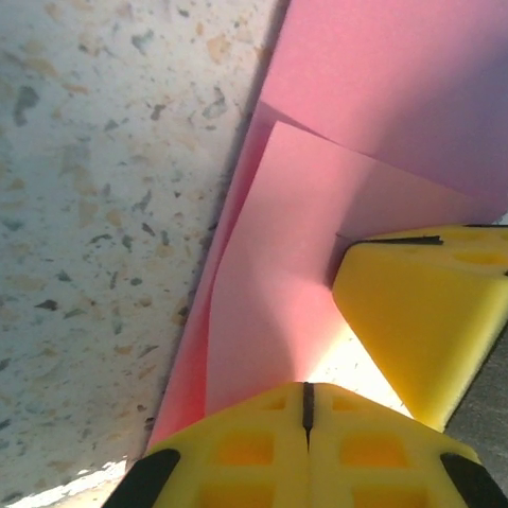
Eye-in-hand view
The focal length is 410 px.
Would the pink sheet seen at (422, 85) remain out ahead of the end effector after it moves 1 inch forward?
yep
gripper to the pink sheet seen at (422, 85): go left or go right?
right
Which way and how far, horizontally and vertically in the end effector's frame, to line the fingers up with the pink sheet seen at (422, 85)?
right: 2.6 cm, up: 6.4 cm
